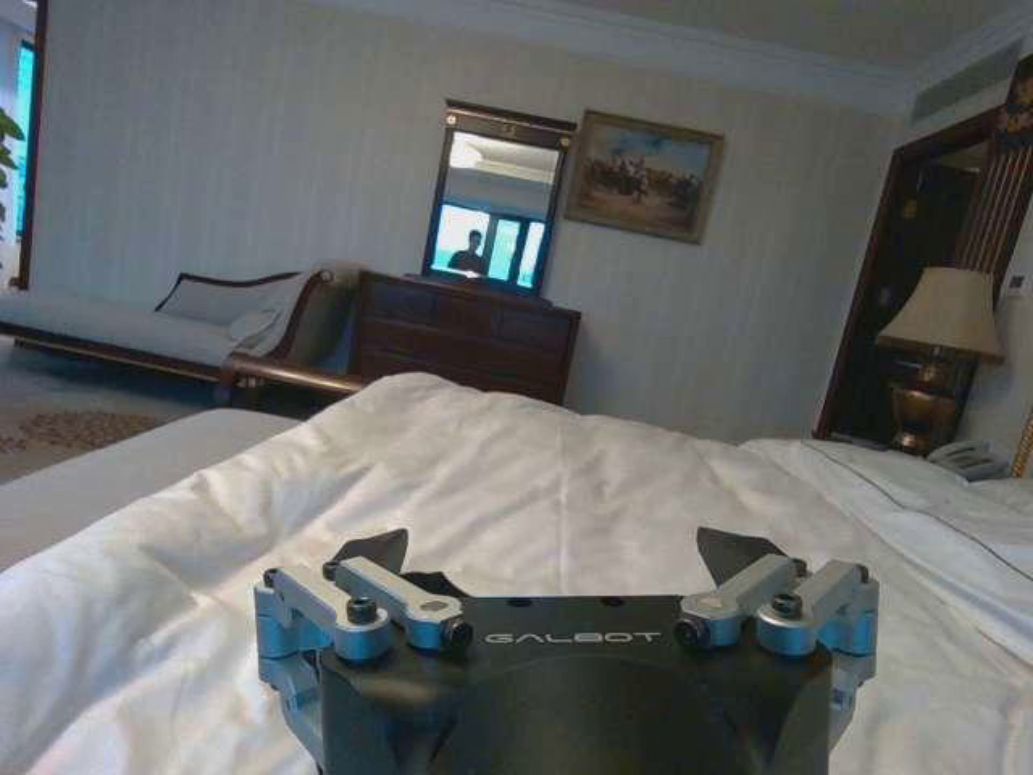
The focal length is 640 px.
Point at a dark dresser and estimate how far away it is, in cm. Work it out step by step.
Pixel: (478, 338)
Edge pixels: (355, 323), (571, 351)
Apparent span = sqrt((571 - 355)**2 + (351 - 323)**2) = 218 px
Physical span ~ 113.6 cm
Distance = focal length * physical span / apparent span = 640 * 113.6 / 218 = 333.5 cm
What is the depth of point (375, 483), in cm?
90.6
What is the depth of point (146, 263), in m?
3.798
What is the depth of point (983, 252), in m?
2.621
